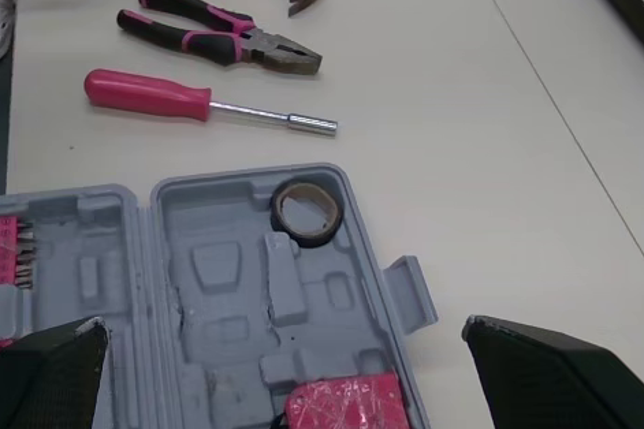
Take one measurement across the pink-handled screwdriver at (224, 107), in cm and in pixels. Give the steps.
True size ≈ 16.6 cm
Endpoints: (85, 85), (336, 126)
Size in pixels = √((336 - 85)² + (126 - 85)²) = 254 px
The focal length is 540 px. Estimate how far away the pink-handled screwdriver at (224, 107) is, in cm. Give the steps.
Depth = focal length × true size / size in pixels = 540 × 16.6 / 254 = 35.3 cm
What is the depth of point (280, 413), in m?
0.261
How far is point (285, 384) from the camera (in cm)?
26.7
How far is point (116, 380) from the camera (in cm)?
25.8
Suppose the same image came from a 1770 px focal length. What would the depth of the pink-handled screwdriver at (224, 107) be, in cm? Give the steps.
Depth = focal length × true size / size in pixels = 1770 × 16.6 / 254 = 115.7 cm
